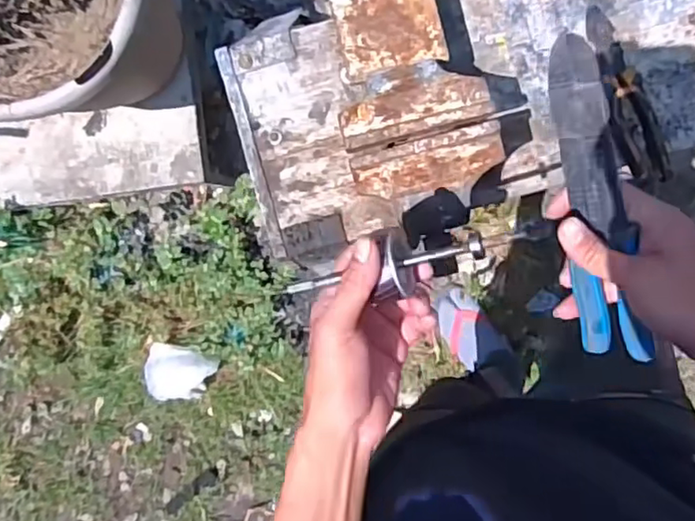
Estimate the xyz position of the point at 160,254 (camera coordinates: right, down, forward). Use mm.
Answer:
(-426, -17, 1419)

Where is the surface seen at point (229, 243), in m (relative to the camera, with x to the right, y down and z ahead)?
(-0.261, -0.041, 1.376)

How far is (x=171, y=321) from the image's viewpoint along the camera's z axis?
146.8 cm

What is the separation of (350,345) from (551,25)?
54.4 centimetres

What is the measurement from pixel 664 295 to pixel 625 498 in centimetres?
12.9

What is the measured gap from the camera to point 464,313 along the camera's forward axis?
1322 mm

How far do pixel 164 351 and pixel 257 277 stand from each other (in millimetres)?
264

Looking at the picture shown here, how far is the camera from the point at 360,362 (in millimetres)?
422

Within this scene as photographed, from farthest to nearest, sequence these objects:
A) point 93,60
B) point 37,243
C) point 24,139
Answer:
point 37,243 > point 24,139 > point 93,60

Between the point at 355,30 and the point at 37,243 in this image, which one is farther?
the point at 37,243

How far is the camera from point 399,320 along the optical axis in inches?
19.01

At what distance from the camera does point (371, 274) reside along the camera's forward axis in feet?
1.376

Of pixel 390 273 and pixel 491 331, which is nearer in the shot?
pixel 390 273

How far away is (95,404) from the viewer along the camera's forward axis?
4.851ft

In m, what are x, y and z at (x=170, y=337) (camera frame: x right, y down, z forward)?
(-0.417, 0.179, 1.476)

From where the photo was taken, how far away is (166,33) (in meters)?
1.155

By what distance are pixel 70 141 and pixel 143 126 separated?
0.510ft

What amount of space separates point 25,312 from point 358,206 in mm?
1092

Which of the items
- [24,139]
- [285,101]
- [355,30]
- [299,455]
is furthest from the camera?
[24,139]

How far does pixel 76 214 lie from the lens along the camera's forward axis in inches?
56.37

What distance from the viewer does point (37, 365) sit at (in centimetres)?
154.6

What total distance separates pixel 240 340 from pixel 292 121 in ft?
2.481

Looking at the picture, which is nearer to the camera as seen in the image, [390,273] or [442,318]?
[390,273]
